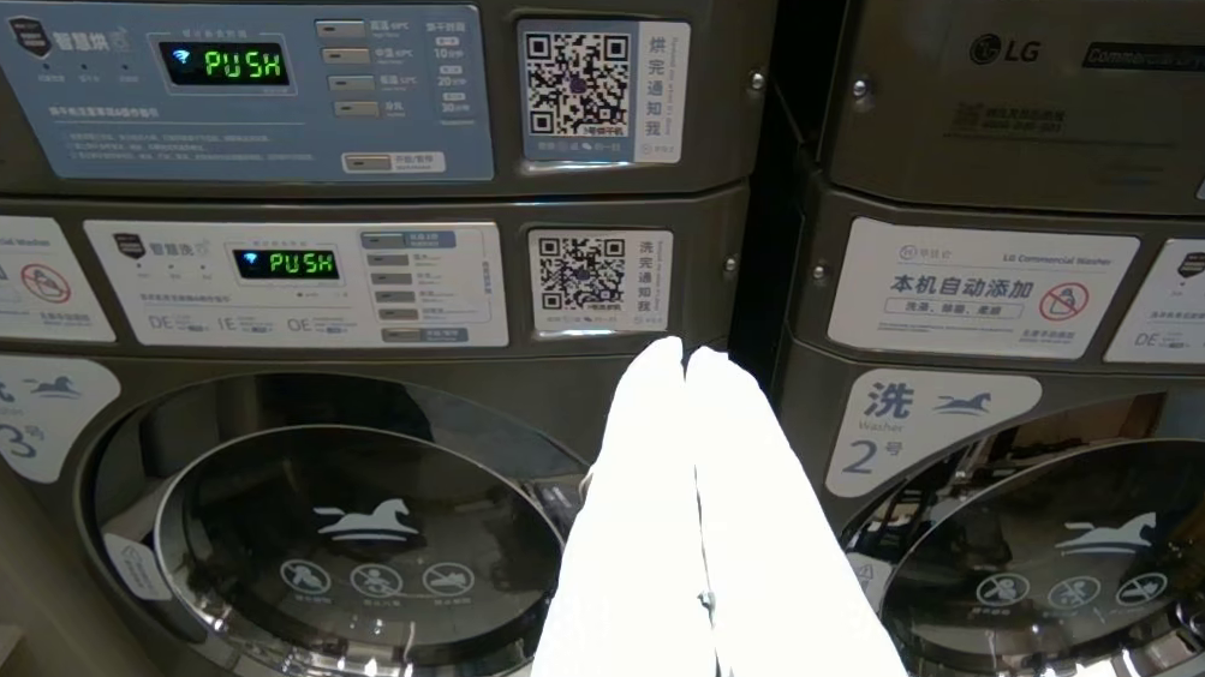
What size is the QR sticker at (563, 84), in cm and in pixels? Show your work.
Physical size ≈ 6.3 cm
Endpoints: (526, 84), (631, 84)
Apparent size = 631 − 526 = 105 px
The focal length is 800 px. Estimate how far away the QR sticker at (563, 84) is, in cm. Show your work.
Depth = focal length × physical size / apparent size = 800 × 6.3 / 105 = 48.0 cm
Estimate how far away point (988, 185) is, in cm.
51.2
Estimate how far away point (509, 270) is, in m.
0.560
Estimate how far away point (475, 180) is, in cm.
51.1
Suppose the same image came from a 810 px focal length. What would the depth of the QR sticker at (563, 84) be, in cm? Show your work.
Depth = focal length × physical size / apparent size = 810 × 6.3 / 105 = 48.6 cm
